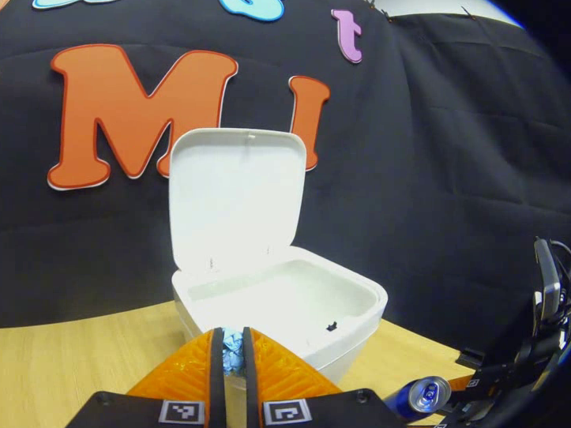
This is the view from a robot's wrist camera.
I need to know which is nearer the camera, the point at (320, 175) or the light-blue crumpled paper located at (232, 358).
light-blue crumpled paper located at (232, 358)

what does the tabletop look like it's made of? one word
Wood

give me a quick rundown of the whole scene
A white box with its lid flipped open sits on a light tabletop, and a gripper with orange fingers is in front of it with something light blue and crumpled between the fingers. A dark cloth with colourful cutout letters hangs behind, and there's a blue can at the lower right near some black robot hardware.

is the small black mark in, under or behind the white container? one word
In

